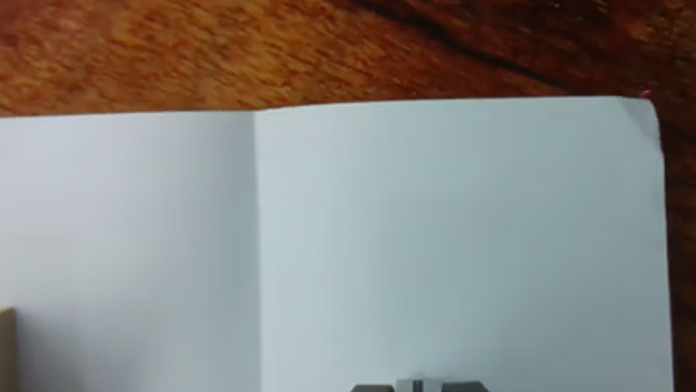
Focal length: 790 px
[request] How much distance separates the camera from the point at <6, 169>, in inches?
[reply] About 11.7in.
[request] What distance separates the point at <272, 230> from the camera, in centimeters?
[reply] About 28.9cm.
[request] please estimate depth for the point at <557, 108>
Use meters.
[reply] About 0.277m.
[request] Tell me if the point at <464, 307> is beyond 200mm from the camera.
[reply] Yes.
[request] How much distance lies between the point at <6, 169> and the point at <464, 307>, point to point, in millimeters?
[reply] About 171mm.
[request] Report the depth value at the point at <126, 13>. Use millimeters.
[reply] About 294mm.
